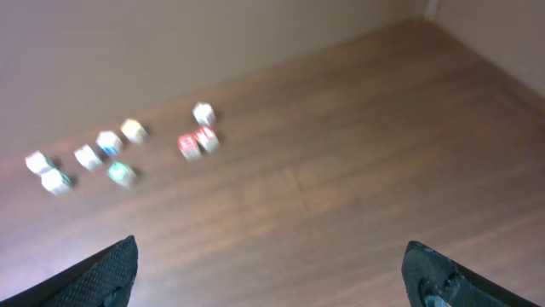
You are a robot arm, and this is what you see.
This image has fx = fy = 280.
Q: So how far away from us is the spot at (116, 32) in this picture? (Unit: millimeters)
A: 505 mm from the camera.
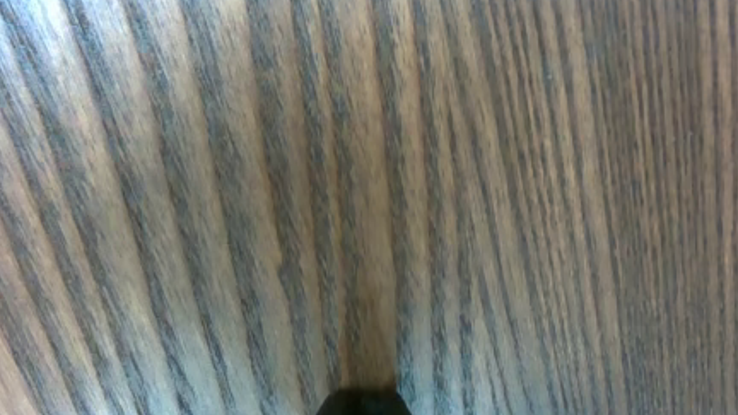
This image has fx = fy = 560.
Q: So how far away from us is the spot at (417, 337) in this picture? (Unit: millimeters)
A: 91 mm from the camera.
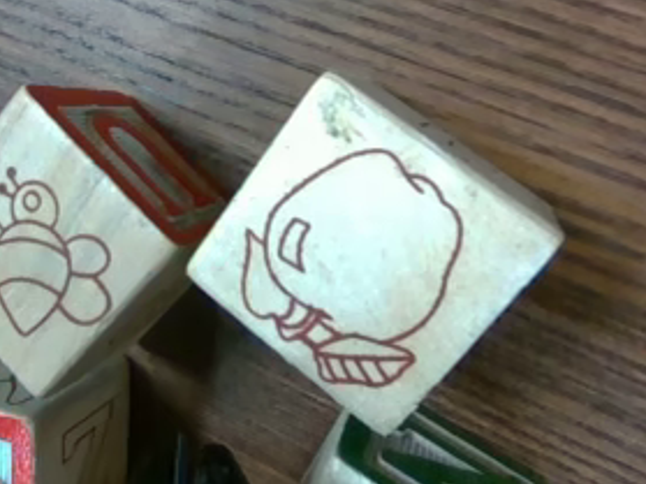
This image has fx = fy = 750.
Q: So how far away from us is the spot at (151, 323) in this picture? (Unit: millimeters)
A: 113 mm from the camera.
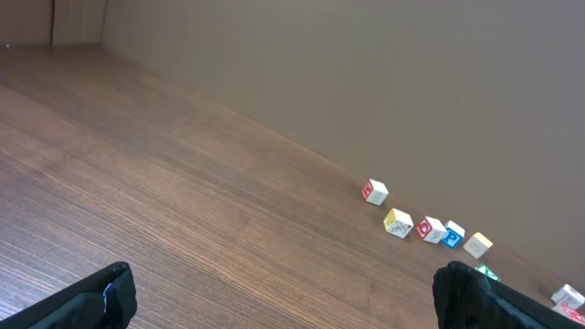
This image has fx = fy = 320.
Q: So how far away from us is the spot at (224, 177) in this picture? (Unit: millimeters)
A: 435 mm from the camera.
